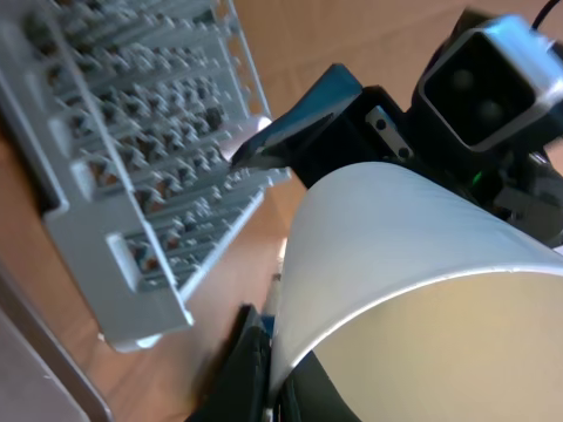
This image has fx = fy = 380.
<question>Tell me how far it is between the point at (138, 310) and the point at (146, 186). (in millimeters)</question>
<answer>Around 178 mm, point to point.</answer>
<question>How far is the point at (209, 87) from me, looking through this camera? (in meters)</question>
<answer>Maybe 0.650 m.</answer>
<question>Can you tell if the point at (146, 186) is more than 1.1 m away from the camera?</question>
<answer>no</answer>
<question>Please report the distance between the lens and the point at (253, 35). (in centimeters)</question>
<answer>81.1 cm from the camera.</answer>
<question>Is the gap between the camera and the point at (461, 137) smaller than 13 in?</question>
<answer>yes</answer>
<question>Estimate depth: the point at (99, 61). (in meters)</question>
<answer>Estimated at 0.440 m.</answer>
